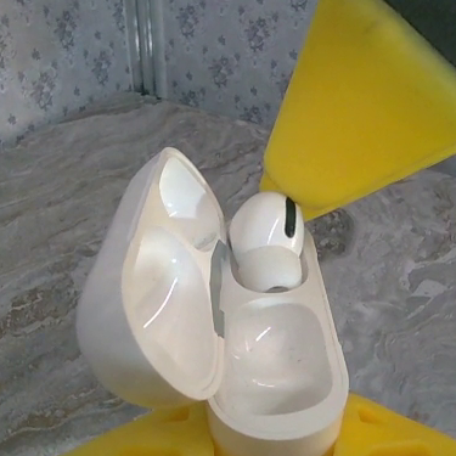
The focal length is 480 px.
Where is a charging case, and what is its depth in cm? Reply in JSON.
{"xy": [174, 333], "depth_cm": 6.7}
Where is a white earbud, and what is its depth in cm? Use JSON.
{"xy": [265, 228], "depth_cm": 9.1}
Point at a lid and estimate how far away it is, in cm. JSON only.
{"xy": [179, 361], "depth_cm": 6.3}
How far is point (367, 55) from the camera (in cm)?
7.4
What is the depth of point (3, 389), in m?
0.311
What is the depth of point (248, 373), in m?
0.074
